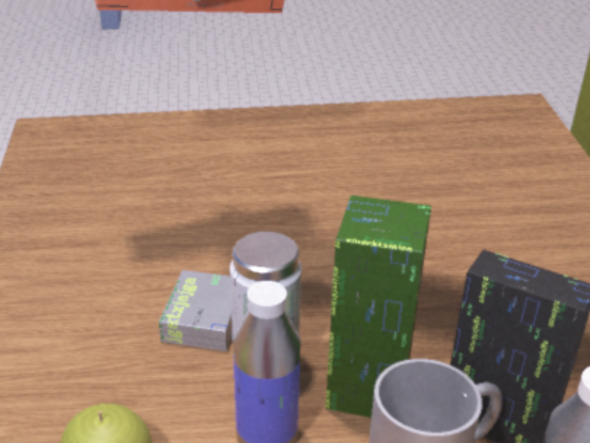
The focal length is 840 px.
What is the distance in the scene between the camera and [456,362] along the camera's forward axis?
71.9 centimetres

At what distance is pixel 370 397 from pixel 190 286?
0.230 m

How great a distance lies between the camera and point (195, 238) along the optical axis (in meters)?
0.982

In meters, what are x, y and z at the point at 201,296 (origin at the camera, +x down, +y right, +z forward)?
(0.077, -0.095, 0.851)

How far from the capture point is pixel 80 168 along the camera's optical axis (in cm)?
110.8

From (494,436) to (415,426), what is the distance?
0.071 m

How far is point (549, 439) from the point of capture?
616 mm

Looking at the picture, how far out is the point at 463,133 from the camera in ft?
3.924

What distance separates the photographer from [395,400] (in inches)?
27.58

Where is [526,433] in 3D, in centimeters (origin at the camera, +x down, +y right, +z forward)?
(17.8, 19.3, 71.9)

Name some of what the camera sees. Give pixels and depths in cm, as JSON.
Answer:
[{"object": "box", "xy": [198, 312], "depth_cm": 83.1}]

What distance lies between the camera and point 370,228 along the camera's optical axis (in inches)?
26.41

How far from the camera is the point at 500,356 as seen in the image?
692 mm
